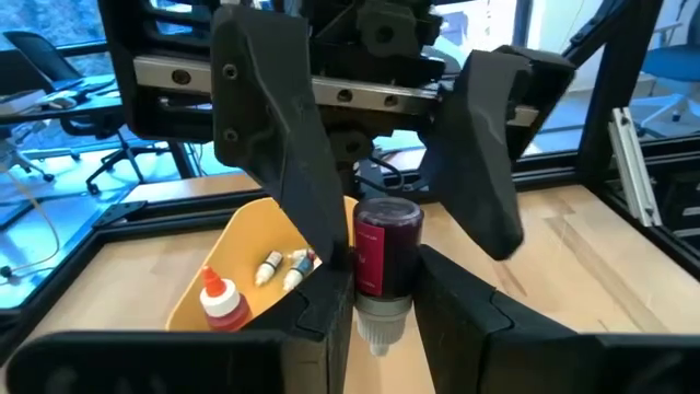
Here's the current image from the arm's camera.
What would you say the width of the dark purple bottle @ (387, 215) is, in centimetres? Leave out the unit. Answer: 1.5
The dark purple bottle @ (387, 215): how long, in centimetres? Leave out the unit. Answer: 2.6
Length of the straight line joining the yellow tray @ (260, 231) and the dark purple bottle @ (387, 215), in centimetres? Leave out the unit. Answer: 36.7
Could you tell me how far apart the red-capped bottle @ (224, 302) and the cap @ (383, 313) really are, in centimetres? Leave out the unit. Answer: 21.2
between the cap @ (383, 313) and the yellow tray which is further from camera Answer: yellow tray
